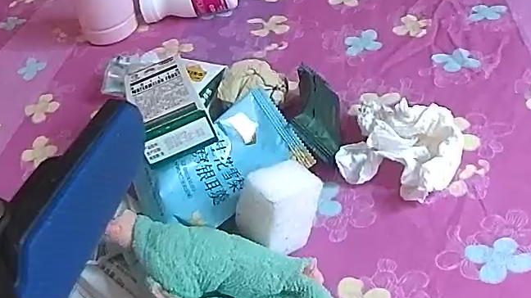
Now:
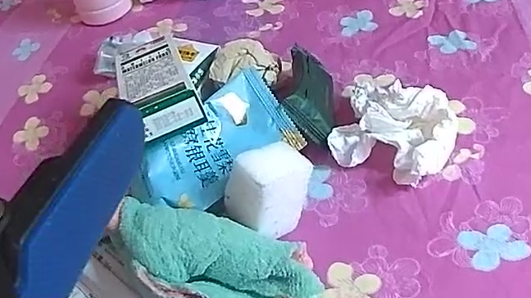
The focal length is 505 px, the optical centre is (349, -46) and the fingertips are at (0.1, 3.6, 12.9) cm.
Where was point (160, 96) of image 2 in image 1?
[170, 116]
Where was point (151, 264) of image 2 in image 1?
[165, 280]
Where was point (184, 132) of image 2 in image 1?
[195, 151]
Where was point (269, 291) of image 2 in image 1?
out of view
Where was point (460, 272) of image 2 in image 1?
[467, 284]
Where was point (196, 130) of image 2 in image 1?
[206, 150]
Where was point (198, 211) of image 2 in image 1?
[210, 228]
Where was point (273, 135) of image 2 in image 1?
[282, 154]
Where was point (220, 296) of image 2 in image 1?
out of view
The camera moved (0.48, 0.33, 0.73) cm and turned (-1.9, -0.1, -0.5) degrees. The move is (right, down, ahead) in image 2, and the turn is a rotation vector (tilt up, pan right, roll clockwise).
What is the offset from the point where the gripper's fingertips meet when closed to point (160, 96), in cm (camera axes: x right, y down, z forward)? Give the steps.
Match in image 1: (170, 116)
Lens distortion: too large to triangulate
Depth ≈ 28.5 cm
Right of the camera ≈ -11.6 cm
Down from the camera ≈ 8.7 cm
Offset = (right, down, depth) − fingertips = (-11.6, 8.7, 28.5) − (0.1, 3.6, 12.9) = (-11.7, 5.1, 15.6) cm
Between the fingers? no
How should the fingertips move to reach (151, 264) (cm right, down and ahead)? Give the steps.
Match in image 1: (165, 280)
Lens distortion: too large to triangulate
Depth ≈ 20.8 cm
Right of the camera ≈ -10.1 cm
Down from the camera ≈ 15.9 cm
Offset = (right, down, depth) − fingertips = (-10.1, 15.9, 20.8) − (0.1, 3.6, 12.9) = (-10.2, 12.3, 7.9) cm
Between the fingers? no
